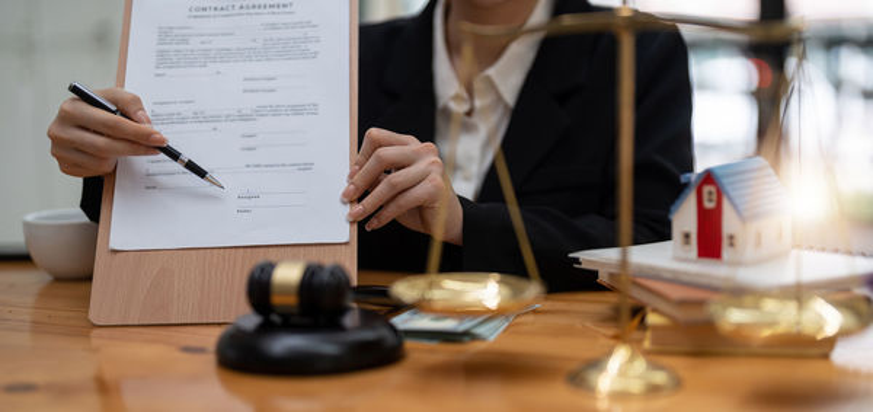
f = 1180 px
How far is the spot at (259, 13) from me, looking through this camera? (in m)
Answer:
0.951 metres
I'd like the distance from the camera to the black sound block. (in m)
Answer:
0.694 metres
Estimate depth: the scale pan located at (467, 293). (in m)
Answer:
0.692 metres
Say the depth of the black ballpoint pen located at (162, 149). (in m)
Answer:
0.897 metres
